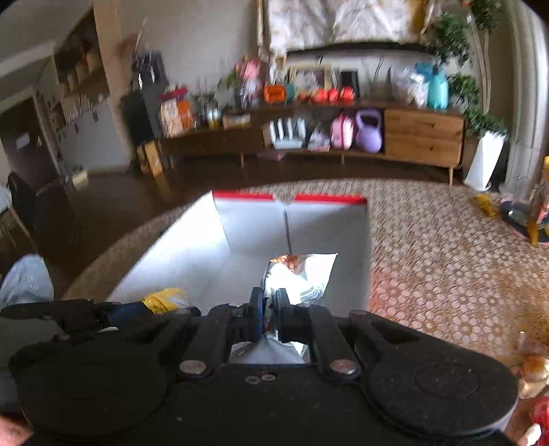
> I'm checking: the surface at <247, 251> further than 10 inches from the camera? (yes/no)
Yes
> How much farther from the camera is the surface at <70, 117> than the surface at <376, 88>? Answer in a sentence.
Along the depth axis, the surface at <70, 117> lies beyond the surface at <376, 88> by 54.4 inches.
> The surface at <152, 116> or the surface at <397, 346>, which one's closer? Answer in a sentence.
The surface at <397, 346> and the surface at <152, 116> differ in depth, and the closer of them is the surface at <397, 346>.
> Along the viewing direction, how far away is the surface at <94, 286>? Answer in a sentence.
The distance from the camera to the surface at <94, 286> is 15.4 inches.
> Judge whether the surface at <443, 312> lies more than 6 inches away from the camera. (yes/no)
Yes
> Now find how far the surface at <247, 251> is from the surface at <376, 88>. Answer in a sentence.
The direct distance between the surface at <376, 88> and the surface at <247, 251> works out to 65.3 inches.
> how far the surface at <94, 286> from the surface at <443, 312>
Answer in a sentence.
The direct distance between the surface at <94, 286> and the surface at <443, 312> works out to 21.8 inches.
